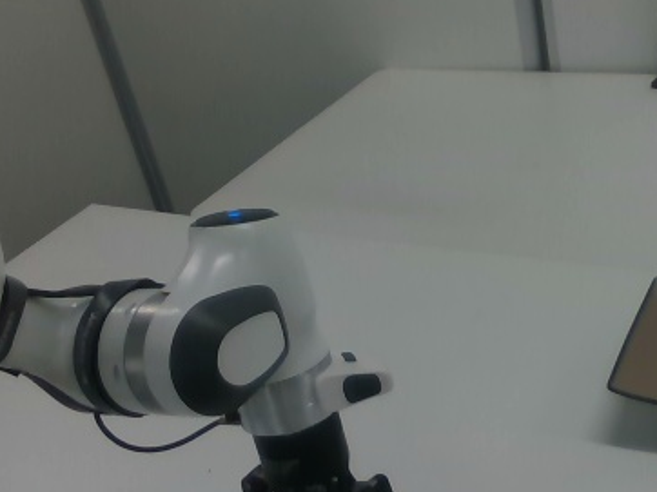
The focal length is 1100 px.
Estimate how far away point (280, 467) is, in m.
0.91
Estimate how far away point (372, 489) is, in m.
0.92
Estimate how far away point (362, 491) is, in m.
0.91
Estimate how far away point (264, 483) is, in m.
0.98
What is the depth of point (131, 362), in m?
0.78
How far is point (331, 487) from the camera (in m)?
0.93
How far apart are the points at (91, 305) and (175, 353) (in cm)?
10.2
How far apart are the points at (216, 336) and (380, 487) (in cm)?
22.3
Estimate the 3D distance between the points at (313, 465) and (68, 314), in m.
0.23
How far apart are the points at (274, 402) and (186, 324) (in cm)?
12.9
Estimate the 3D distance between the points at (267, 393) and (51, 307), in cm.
17.5
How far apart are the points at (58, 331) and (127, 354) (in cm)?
6.8
